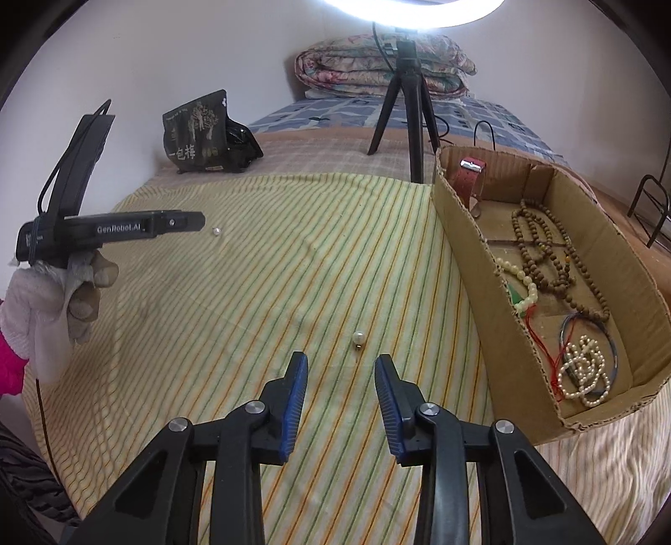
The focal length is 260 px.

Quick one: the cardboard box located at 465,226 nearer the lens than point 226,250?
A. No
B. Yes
B.
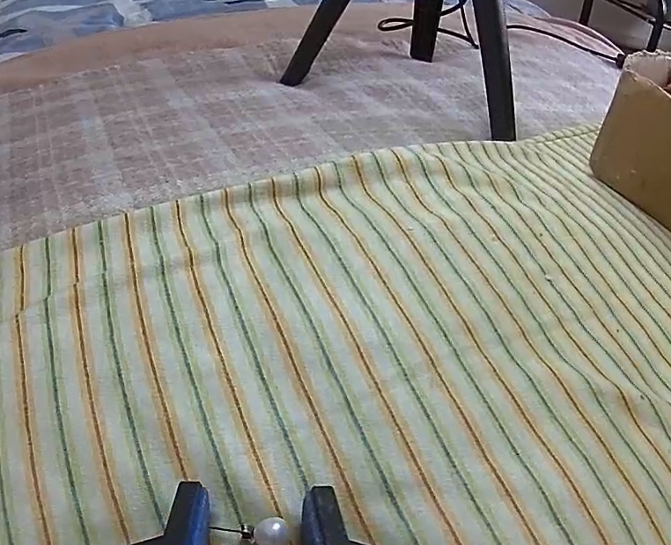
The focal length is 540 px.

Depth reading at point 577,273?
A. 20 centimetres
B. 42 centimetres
A.
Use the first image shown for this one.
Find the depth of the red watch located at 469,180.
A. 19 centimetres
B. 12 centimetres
A.
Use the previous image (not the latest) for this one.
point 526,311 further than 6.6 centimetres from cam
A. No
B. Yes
B.
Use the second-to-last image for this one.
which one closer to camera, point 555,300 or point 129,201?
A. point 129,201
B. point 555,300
B.
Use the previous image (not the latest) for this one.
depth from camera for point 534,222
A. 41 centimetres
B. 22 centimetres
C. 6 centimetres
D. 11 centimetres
B.
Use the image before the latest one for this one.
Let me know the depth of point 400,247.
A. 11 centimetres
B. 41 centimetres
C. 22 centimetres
C.
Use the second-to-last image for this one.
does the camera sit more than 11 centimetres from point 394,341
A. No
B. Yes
B.
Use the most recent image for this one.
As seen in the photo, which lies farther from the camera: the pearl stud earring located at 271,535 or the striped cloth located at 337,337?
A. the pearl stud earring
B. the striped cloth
B.
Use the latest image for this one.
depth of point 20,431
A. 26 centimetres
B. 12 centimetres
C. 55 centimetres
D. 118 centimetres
B.
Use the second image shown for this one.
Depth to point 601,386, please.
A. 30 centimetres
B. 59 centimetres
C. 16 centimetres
C.
